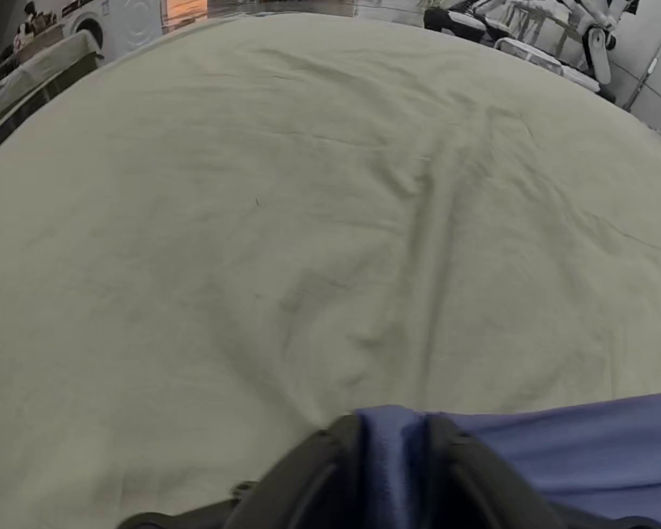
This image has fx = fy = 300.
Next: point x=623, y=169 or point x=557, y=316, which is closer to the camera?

point x=557, y=316

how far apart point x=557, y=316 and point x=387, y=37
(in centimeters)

59.3cm

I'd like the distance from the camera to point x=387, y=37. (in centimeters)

48.5cm

